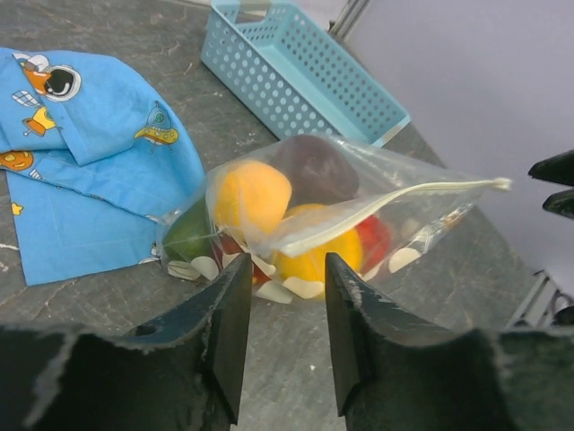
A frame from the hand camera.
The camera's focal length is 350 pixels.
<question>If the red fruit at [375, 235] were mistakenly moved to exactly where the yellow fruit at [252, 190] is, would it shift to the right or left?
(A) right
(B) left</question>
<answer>(B) left</answer>
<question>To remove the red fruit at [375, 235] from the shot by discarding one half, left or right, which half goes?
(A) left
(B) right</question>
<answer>(B) right</answer>
